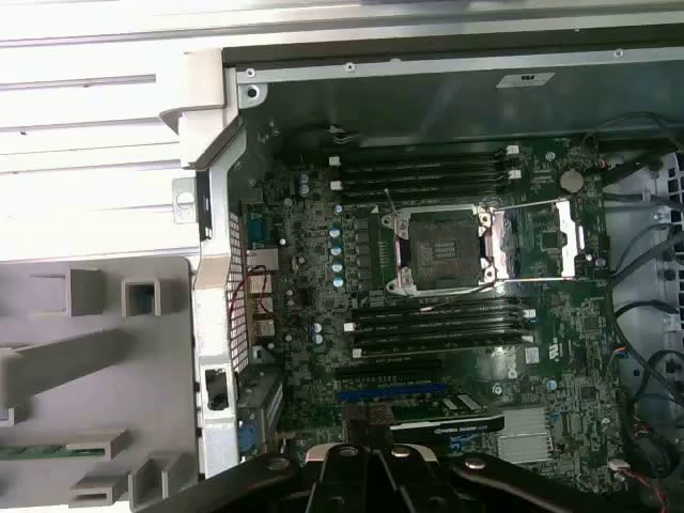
Question: What distance separates the socket located at (445, 249) from the motherboard located at (321, 267)?
A) 106 mm
B) 32 mm
C) 58 mm
D) 191 mm
Answer: A) 106 mm

Question: What distance separates the spot at pixel (391, 320) from the spot at pixel (304, 91)?
A) 354 mm
B) 626 mm
C) 200 mm
D) 113 mm
Answer: C) 200 mm

Question: What distance separates the spot at pixel (619, 67) from the spot at pixel (611, 415)?
A) 282 mm
B) 590 mm
Answer: A) 282 mm

Question: What distance separates the spot at pixel (472, 397) from the spot at pixel (49, 217)?
A) 392 mm
B) 738 mm
Answer: A) 392 mm

Question: Quick one: depth of the motherboard located at (321, 267)?
A) 605 mm
B) 357 mm
C) 1025 mm
Answer: B) 357 mm

Question: Compared with the socket located at (445, 249), is the spot at pixel (304, 91) farther from the camera?
A) Yes
B) No
Answer: B) No

Question: Camera distance of the spot at pixel (49, 217)?
A) 663 mm
B) 1179 mm
C) 373 mm
Answer: C) 373 mm

Question: Please tell me the depth of the spot at pixel (611, 415) as seen from the camera.
A) 844 mm
B) 357 mm
C) 549 mm
D) 1296 mm
Answer: B) 357 mm

